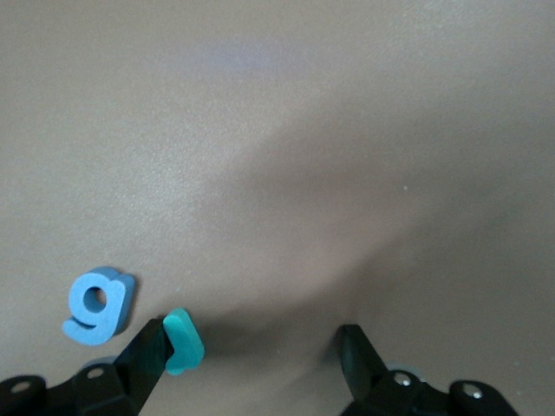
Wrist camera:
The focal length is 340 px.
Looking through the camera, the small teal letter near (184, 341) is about 14.3 cm away.
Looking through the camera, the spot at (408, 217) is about 13.8 cm away.
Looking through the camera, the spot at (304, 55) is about 13.5 cm away.
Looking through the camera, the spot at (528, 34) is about 12.9 cm away.
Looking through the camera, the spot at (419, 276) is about 14.0 cm away.
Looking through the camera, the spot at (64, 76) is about 14.1 cm away.
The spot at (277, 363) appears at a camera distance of 14.8 cm.
